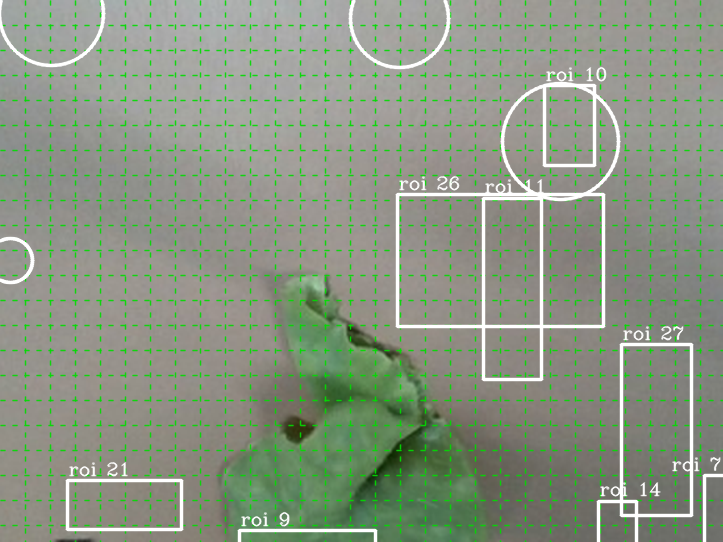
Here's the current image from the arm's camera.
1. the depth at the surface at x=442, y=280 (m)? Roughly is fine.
0.30 m
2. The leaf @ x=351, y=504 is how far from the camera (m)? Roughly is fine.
0.31 m
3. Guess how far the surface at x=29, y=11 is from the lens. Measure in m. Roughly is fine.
0.29 m
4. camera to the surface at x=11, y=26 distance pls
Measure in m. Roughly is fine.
0.29 m
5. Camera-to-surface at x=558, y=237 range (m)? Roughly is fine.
0.29 m
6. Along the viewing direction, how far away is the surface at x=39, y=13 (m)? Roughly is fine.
0.29 m
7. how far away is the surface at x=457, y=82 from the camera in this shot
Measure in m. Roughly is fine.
0.28 m
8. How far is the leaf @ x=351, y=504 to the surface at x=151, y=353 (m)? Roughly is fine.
0.09 m
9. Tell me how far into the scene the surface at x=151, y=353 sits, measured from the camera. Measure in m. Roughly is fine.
0.32 m
